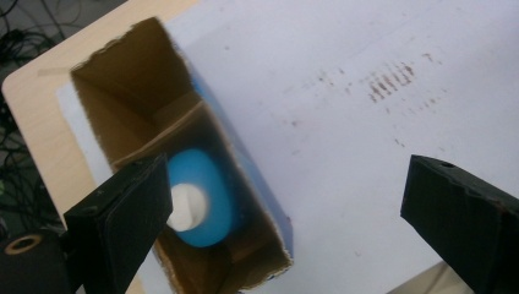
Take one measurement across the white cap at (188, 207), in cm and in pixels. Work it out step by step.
Actual size ≈ 3.1 cm
Endpoints: (185, 230), (192, 184)
Size in pixels = sqrt((192 - 185)^2 + (230 - 184)^2) = 47 px
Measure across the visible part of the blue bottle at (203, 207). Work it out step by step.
Actual size ≈ 7.9 cm
Endpoints: (203, 152), (203, 246)
Size in pixels = 246 - 152 = 94 px
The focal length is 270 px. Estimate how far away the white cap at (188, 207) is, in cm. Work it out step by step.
Depth = focal length * actual size / size in pixels = 270 * 3.1 / 47 = 17.8 cm
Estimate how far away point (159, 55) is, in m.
0.290
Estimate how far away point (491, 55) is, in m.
0.376
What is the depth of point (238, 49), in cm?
41.2
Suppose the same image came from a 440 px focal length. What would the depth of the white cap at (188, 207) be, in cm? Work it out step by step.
Depth = focal length * actual size / size in pixels = 440 * 3.1 / 47 = 29.0 cm
